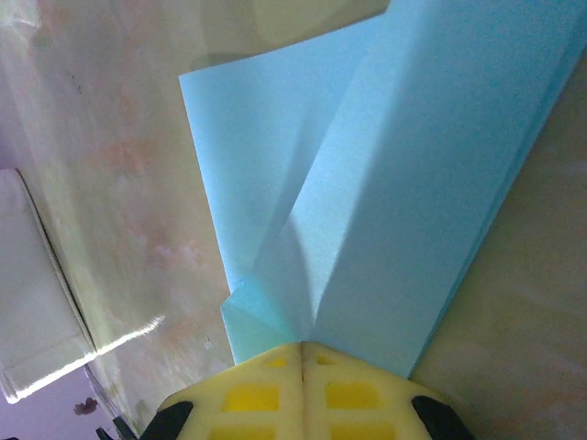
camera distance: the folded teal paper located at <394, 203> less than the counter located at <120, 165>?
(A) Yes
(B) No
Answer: (A) Yes
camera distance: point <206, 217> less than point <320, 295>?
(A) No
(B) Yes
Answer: (A) No
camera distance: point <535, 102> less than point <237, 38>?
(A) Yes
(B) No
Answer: (A) Yes
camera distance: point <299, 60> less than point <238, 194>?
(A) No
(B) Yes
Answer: (B) Yes
